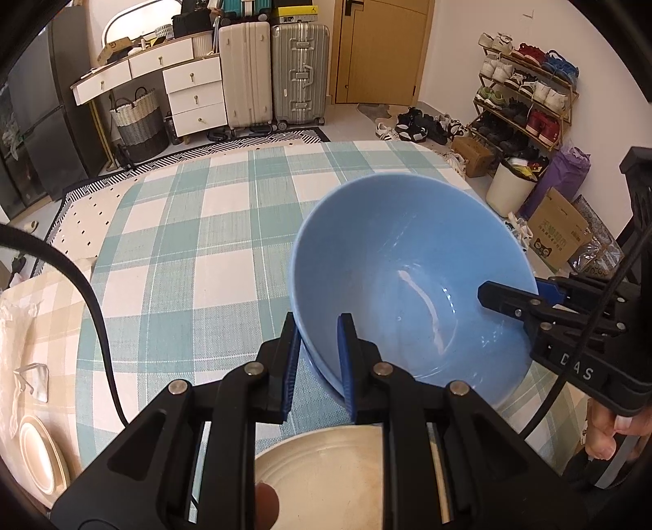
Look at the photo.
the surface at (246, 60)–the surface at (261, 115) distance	0.49 m.
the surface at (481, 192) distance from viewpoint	1.45 m.
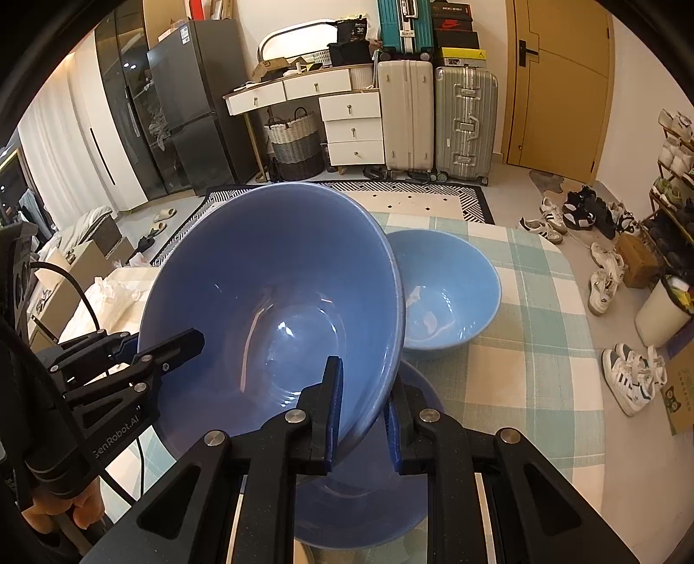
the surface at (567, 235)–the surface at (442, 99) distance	1.06 m.
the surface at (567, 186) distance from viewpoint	1.56 m.
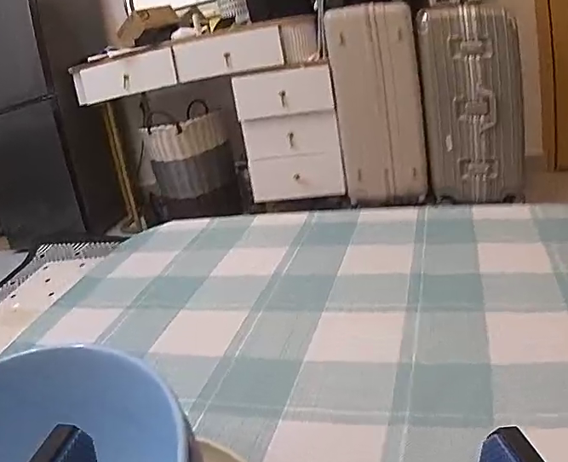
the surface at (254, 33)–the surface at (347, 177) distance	0.66 m.
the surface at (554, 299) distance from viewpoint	0.46 m.
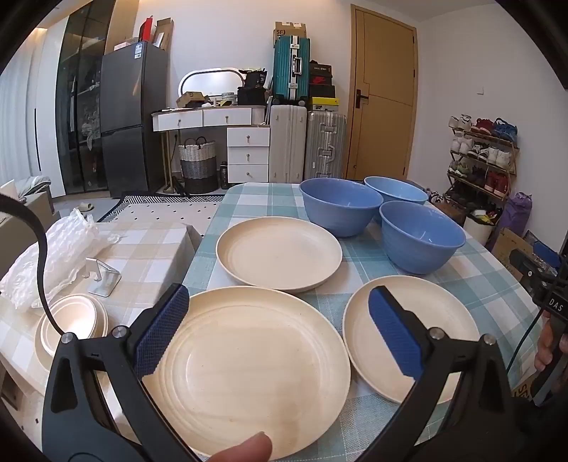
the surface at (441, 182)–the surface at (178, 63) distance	3.53 m.
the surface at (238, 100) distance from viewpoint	1.85 m.
